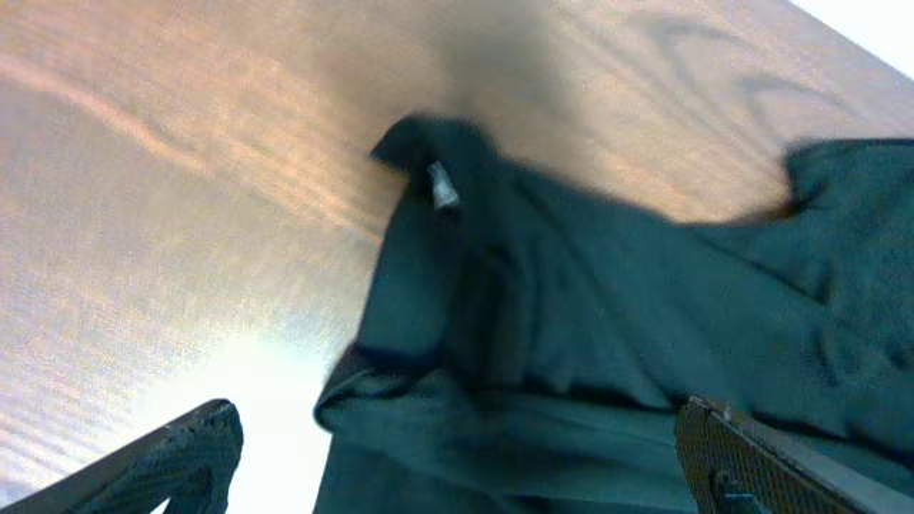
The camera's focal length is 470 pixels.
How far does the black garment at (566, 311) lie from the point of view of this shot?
30.3 centimeters.
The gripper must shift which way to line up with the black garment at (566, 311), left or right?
Right.
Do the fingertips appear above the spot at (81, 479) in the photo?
Yes.
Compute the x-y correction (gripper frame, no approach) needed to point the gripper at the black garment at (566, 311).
Right by 6.9 centimeters / down by 9.3 centimeters.
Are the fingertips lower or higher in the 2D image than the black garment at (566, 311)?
Lower.
